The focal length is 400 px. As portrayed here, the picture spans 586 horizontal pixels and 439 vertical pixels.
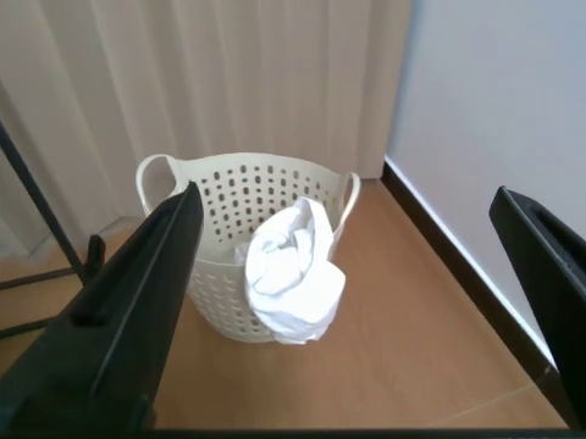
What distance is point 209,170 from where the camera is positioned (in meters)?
0.97

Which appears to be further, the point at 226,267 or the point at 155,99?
the point at 155,99

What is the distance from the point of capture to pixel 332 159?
1.31 m

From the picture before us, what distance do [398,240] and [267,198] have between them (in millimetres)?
432

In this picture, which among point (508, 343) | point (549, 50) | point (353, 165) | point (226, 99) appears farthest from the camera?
point (353, 165)

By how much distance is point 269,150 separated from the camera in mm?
1219

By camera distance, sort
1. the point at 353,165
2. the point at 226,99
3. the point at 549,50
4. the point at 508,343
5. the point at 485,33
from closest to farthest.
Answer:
the point at 549,50 < the point at 485,33 < the point at 508,343 < the point at 226,99 < the point at 353,165

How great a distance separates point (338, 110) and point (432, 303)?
2.024ft

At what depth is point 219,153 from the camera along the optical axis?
1.15 m

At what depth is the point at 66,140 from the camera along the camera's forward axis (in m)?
1.03

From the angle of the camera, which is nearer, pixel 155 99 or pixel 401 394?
pixel 401 394

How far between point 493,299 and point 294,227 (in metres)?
0.57

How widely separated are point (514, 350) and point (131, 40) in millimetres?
1145

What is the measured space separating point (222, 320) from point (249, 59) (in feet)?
2.10

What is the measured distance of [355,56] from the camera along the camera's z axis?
1085 mm

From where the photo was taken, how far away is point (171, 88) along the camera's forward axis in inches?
39.92

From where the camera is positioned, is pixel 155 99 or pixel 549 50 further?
pixel 155 99

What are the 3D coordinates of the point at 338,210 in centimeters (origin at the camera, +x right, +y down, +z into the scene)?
(10.1, -2.0, 86.6)

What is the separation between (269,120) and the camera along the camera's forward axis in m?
1.14

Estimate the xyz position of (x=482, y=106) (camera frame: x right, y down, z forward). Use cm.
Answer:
(43.0, -25.6, 86.7)

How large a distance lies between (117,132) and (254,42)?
414 millimetres

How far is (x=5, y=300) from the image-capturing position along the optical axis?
1079 mm

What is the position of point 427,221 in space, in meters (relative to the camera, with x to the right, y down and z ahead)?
(0.407, 0.006, 1.171)
